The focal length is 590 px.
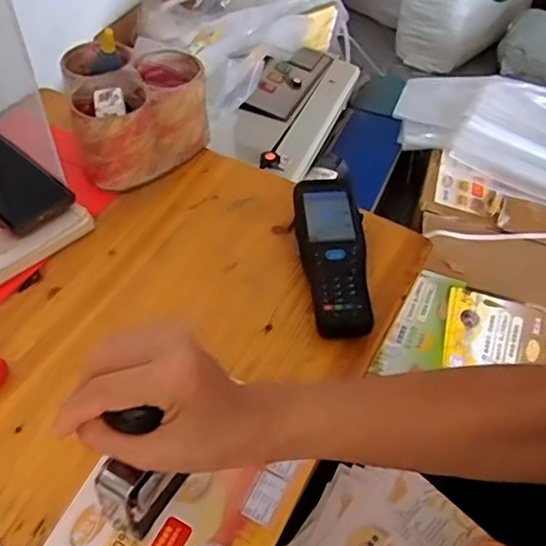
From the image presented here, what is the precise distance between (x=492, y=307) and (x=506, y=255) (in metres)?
0.13

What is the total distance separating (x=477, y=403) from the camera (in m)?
0.37

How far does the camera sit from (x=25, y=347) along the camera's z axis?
50.5 cm

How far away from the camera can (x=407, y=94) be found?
119.9cm

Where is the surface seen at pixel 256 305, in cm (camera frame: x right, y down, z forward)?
(-1.6, 3.1, 56.0)

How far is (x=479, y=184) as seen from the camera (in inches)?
42.69

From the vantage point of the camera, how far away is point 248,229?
24.45 inches

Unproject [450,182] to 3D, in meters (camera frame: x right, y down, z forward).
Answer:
(0.319, -0.163, 1.085)

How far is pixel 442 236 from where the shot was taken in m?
0.98

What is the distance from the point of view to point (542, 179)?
1.08 meters

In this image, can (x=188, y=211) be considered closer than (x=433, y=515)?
No

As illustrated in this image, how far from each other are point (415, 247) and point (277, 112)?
64.0cm

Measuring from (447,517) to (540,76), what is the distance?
4.669ft

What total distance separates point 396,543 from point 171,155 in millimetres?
457

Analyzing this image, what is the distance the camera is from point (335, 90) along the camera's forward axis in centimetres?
124.6

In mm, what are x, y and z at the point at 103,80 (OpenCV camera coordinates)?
(-183, -206, 628)

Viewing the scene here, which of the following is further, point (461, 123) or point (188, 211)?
point (461, 123)

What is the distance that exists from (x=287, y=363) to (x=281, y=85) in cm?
82.8

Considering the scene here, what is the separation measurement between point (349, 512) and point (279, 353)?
0.14 m

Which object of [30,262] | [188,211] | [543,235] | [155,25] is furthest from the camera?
[155,25]

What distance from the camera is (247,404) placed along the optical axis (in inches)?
13.23

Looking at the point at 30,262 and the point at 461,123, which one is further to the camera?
the point at 461,123

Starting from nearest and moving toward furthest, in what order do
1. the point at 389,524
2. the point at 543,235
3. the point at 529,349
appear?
1. the point at 389,524
2. the point at 529,349
3. the point at 543,235
